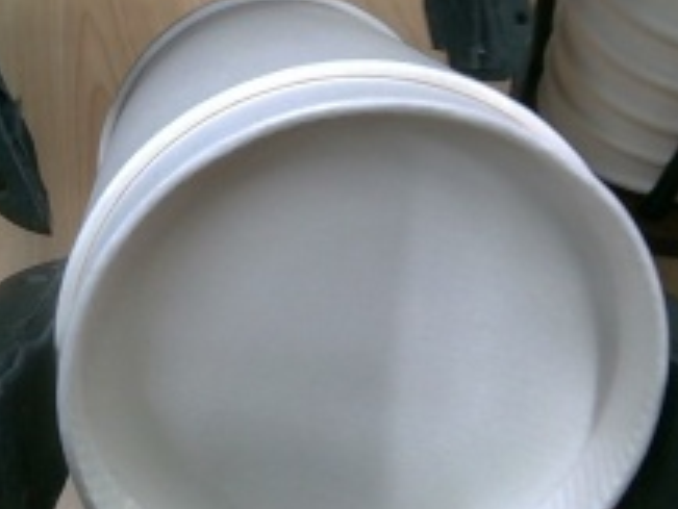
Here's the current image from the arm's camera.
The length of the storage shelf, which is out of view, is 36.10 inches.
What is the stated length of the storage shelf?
The stated length of the storage shelf is 36.10 inches.

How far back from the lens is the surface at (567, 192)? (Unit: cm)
About 6.9 centimeters.

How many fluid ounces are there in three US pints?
There are 48 US fluid ounces in three US pints.

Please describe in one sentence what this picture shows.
The picture shows a close view of a pale, rimmed, round object in front of a light wood-grain surface, with another pale, ridged object at the upper right and dark parts around the edges.

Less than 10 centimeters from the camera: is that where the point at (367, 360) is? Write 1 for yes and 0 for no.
1

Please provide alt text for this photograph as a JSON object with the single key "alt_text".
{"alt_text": "Close-up view of a white round item with a raised rim, above a light wood-grain surface, with dark parts at the edges of the frame."}

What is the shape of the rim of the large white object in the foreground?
Round, roughly circular.

